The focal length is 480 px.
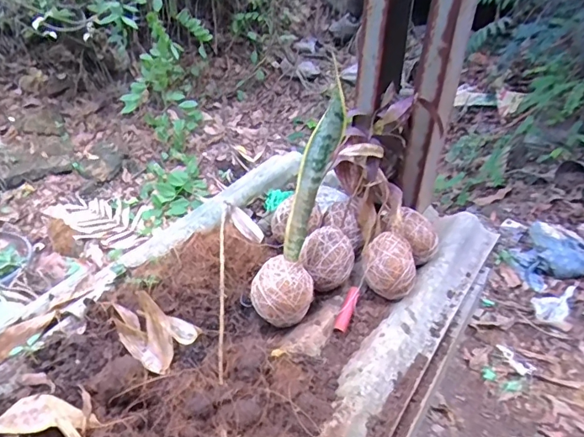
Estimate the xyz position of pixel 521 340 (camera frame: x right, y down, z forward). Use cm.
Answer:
(67.6, 36.1, 141.0)

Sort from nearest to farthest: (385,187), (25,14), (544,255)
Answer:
1. (385,187)
2. (544,255)
3. (25,14)

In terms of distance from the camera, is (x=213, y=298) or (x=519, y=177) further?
(x=519, y=177)

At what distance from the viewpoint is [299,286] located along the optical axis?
49.6 centimetres

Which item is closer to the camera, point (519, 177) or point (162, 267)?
point (162, 267)

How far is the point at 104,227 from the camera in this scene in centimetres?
222.0

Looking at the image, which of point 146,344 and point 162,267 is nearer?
point 146,344

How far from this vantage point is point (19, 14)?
7.856 ft

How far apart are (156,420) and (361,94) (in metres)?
0.44

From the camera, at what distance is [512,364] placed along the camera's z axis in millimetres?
1340

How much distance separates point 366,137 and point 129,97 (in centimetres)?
193.4

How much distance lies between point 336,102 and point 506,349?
1180 millimetres

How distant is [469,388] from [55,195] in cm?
203.7

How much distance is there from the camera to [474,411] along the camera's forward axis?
121.3 centimetres

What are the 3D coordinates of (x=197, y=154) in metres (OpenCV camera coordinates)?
(-0.539, -0.367, 2.725)

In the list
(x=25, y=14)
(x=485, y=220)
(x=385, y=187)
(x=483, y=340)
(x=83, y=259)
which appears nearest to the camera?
(x=385, y=187)

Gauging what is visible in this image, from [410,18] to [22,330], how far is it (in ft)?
1.91

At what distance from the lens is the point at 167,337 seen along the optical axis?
477 mm

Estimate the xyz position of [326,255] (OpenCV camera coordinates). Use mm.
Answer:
(39, 40, 527)

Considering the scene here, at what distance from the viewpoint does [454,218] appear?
686mm

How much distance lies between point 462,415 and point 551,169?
1.34m

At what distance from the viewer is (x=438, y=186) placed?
2.24 m

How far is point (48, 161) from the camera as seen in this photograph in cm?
243.8
